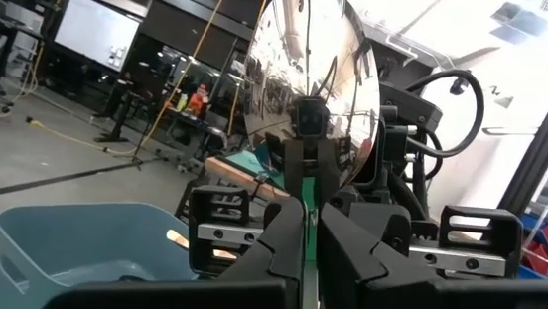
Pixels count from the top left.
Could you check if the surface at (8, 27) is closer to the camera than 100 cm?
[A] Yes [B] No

[B]

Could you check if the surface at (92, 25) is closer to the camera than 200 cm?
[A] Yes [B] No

[B]

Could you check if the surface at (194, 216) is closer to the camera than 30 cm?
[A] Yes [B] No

[A]

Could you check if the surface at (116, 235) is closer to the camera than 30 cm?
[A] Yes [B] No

[B]

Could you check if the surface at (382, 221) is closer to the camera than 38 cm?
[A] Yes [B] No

[A]

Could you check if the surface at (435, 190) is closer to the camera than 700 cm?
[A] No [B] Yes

[B]

